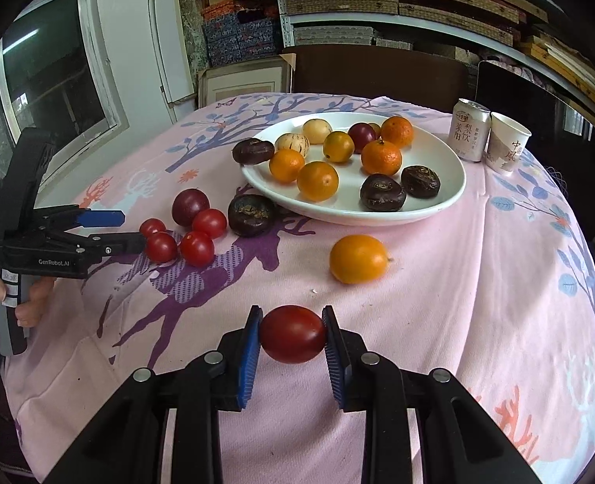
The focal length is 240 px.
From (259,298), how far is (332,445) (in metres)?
0.11

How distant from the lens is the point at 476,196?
227mm

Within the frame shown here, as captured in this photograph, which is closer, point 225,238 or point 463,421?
point 463,421

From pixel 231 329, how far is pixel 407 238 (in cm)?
16.0

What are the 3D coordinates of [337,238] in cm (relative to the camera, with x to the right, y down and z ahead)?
(3.4, -0.3, 20.2)

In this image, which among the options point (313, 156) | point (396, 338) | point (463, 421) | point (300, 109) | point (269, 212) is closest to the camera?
point (463, 421)

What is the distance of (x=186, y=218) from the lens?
0.21m

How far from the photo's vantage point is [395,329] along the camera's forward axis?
14.2cm

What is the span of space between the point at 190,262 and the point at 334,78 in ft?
3.73

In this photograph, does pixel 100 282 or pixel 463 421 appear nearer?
pixel 463 421

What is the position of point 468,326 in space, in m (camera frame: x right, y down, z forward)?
(0.122, 0.058, 0.131)

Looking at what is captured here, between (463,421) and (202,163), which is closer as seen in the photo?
(463,421)

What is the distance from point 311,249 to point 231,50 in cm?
154.4

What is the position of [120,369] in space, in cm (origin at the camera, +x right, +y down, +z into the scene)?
(-13.7, 9.7, 12.9)

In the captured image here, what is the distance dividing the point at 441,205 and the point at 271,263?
0.477 ft

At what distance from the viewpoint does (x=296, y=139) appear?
0.25m

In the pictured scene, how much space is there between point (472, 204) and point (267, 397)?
0.27m

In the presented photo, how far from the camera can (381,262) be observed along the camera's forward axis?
0.15m

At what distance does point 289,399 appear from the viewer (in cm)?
11.9

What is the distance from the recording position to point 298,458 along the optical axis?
0.299 feet

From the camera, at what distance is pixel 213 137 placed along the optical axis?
399mm

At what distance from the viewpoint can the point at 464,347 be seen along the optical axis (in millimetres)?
122

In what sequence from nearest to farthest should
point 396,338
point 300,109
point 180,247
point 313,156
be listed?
point 396,338, point 180,247, point 313,156, point 300,109
